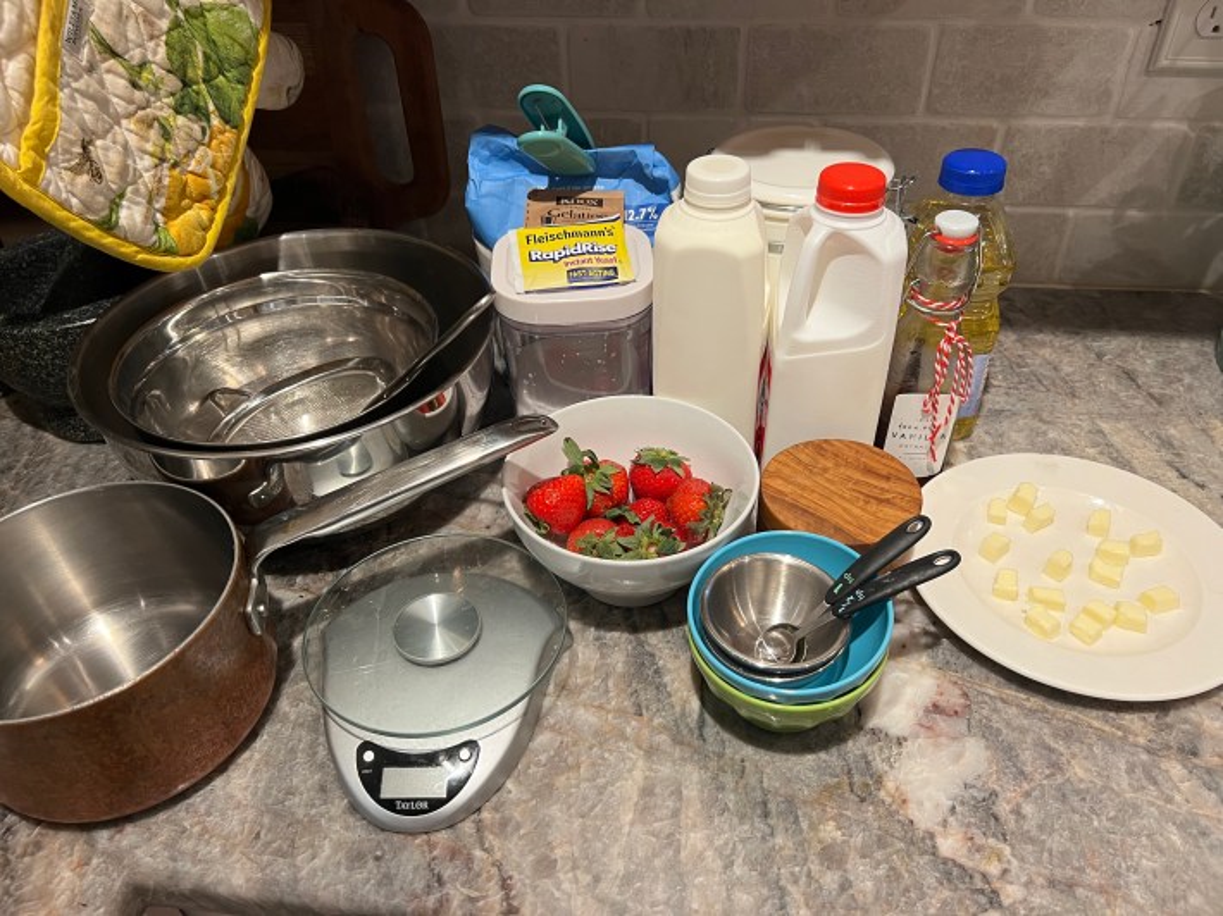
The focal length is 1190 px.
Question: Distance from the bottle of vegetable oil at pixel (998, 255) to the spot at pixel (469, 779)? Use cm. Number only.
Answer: 53.8

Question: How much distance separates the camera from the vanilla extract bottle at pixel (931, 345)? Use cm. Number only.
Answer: 87.2

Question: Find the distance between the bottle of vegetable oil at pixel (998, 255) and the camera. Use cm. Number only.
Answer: 89.3

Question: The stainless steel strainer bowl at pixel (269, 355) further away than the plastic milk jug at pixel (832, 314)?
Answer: Yes

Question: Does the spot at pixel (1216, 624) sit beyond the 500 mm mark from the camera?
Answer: Yes

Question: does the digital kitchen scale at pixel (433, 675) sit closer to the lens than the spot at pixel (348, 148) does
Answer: Yes

